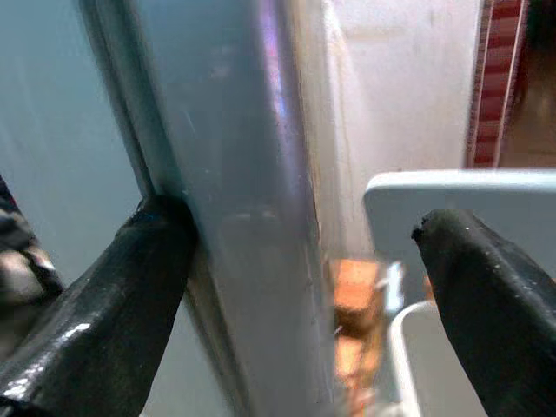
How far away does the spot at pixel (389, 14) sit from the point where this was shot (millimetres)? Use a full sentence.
In camera coordinates, the spot at pixel (389, 14) has a depth of 743 millimetres.
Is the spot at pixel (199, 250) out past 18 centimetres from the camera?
No.
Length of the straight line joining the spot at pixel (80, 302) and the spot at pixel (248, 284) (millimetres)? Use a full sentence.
The vector from the spot at pixel (80, 302) to the spot at pixel (248, 284) has a length of 46 millimetres.
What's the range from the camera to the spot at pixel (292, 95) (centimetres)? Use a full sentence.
Measured from the camera, the spot at pixel (292, 95) is 7.7 centimetres away.
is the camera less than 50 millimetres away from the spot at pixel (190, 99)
No.
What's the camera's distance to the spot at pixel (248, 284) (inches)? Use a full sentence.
The distance from the camera to the spot at pixel (248, 284) is 3.8 inches.
